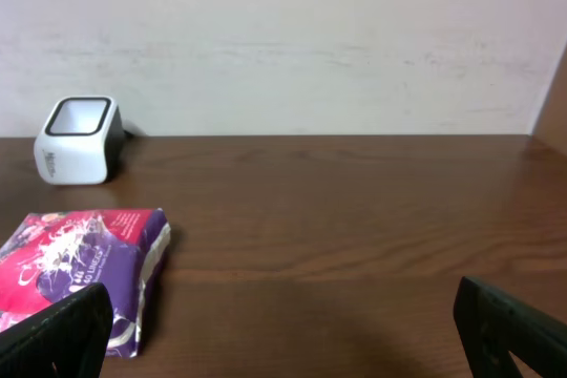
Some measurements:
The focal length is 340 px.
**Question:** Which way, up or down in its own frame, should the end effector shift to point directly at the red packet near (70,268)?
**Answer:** down

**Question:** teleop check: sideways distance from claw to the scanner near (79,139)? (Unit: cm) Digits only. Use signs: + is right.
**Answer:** -25.3

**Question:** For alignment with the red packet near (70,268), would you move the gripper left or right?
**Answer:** left

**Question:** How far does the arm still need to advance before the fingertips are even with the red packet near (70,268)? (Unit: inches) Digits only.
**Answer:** 4.9

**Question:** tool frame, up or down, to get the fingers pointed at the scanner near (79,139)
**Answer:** down

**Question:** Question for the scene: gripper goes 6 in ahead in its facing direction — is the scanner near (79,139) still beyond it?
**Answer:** yes

